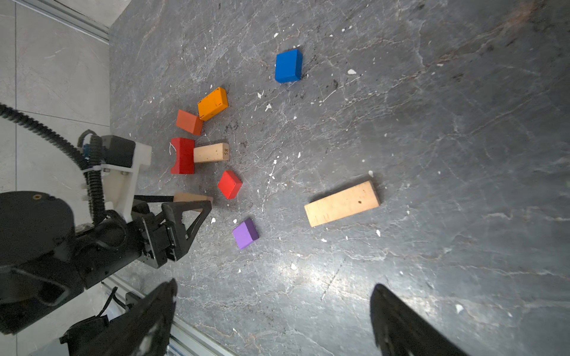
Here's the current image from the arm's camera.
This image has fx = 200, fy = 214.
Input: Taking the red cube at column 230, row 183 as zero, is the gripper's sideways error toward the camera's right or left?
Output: right
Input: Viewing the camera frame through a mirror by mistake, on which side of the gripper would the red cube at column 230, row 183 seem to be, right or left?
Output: right
